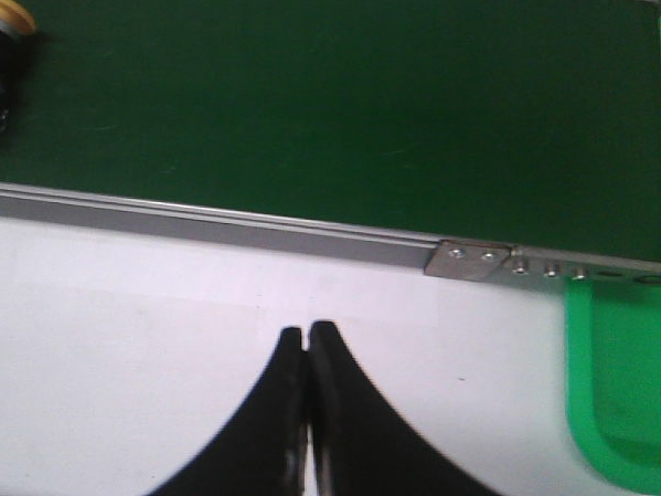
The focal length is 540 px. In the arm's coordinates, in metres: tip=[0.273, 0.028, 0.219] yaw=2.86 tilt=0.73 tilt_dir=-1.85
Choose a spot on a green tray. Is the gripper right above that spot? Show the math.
Green tray: at (612, 318)
Spot straight below the gripper: (317, 399)
Gap right in the image ≈ 0.172 m
Gap up in the image ≈ 0.046 m
Image right, in the arm's axes = (cos(yaw), sin(yaw)) = (cos(2.86), sin(2.86)) = (-0.961, 0.278)
Image up, in the arm's axes = (-sin(yaw), cos(yaw)) = (-0.278, -0.961)
Move = gap right × image right + gap up × image up = 0.172 × (-0.961, 0.278) + 0.046 × (-0.278, -0.961) = (-0.178, 0.004) m
Target = tip + move = (0.273, 0.028) + (-0.178, 0.004) = (0.095, 0.032) m
Distance to move = √((-0.178)² + 0.004²) = 0.178 m
Lined up (within 0.02 m)? 0.178 ≥ 0.02, so no
